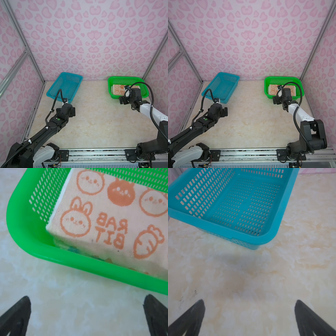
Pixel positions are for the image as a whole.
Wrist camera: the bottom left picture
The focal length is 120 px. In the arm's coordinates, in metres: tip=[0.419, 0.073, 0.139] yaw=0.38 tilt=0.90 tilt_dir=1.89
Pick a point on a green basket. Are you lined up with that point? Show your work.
Green basket: at (16, 225)
Spot straight below the gripper: (80, 296)
Gap right in the picture ≈ -0.084 m
Gap up in the picture ≈ 0.078 m
Picture right, in the arm's axes = (cos(yaw), sin(yaw)) = (cos(0.38), sin(0.38)) = (0.929, 0.371)
Picture up, in the arm's axes = (-sin(yaw), cos(yaw)) = (-0.371, 0.929)
Move = gap right × picture right + gap up × picture up = -0.084 × (0.929, 0.371) + 0.078 × (-0.371, 0.929) = (-0.107, 0.041) m
Target = tip + move = (0.419, 0.073) + (-0.107, 0.041) = (0.312, 0.114) m
Length of the move = √((-0.107)² + 0.041²) = 0.115 m
Lined up (within 0.02 m)? 0.115 ≥ 0.02, so no
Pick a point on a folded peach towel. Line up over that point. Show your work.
Folded peach towel: at (136, 225)
Spot straight below the gripper: (80, 296)
Gap right in the picture ≈ 0.091 m
Gap up in the picture ≈ 0.101 m
Picture right, in the arm's axes = (cos(yaw), sin(yaw)) = (cos(0.38), sin(0.38)) = (0.929, 0.371)
Picture up, in the arm's axes = (-sin(yaw), cos(yaw)) = (-0.371, 0.929)
Move = gap right × picture right + gap up × picture up = 0.091 × (0.929, 0.371) + 0.101 × (-0.371, 0.929) = (0.047, 0.128) m
Target = tip + move = (0.419, 0.073) + (0.047, 0.128) = (0.466, 0.201) m
Length of the move = √(0.047² + 0.128²) = 0.136 m
Lined up before the move (within 0.02 m)? 0.136 ≥ 0.02, so no
